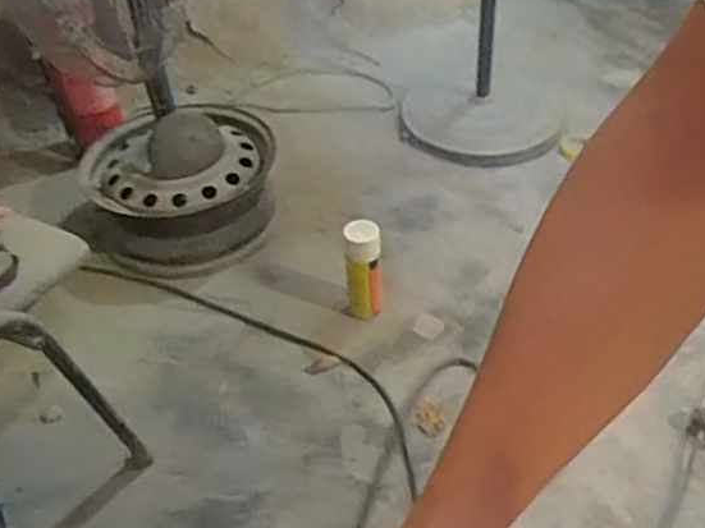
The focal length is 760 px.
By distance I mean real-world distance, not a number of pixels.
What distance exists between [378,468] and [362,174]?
32.05 inches

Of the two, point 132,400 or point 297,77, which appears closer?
point 132,400

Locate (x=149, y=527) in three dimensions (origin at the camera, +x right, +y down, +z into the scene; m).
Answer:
(-0.306, 0.397, 1.141)

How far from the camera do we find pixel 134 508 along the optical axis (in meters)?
1.165

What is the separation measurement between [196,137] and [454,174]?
2.000 feet

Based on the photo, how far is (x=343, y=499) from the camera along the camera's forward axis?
3.847 ft

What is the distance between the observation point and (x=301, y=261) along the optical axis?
64.13 inches

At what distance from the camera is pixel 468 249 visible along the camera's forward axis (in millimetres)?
1558

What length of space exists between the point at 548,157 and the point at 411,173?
328 millimetres

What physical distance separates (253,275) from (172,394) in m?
0.334

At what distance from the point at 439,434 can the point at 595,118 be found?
3.608ft

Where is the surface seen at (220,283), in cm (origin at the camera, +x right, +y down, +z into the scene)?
(-26.8, 3.9, 154.1)

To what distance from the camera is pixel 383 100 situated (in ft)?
6.675

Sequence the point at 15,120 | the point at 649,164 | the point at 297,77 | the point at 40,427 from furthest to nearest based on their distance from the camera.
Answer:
1. the point at 297,77
2. the point at 15,120
3. the point at 40,427
4. the point at 649,164

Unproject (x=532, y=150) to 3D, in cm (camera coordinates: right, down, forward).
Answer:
(44.9, -28.3, 187.1)

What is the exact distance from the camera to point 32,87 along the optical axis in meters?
1.932

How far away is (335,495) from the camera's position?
3.862 feet

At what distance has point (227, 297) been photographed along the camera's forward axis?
4.952 feet

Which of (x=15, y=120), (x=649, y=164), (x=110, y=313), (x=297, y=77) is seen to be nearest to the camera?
(x=649, y=164)

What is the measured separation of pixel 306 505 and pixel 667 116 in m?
0.961

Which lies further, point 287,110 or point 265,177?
point 287,110

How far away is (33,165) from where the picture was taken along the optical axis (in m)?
1.869

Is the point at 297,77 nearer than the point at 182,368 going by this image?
No
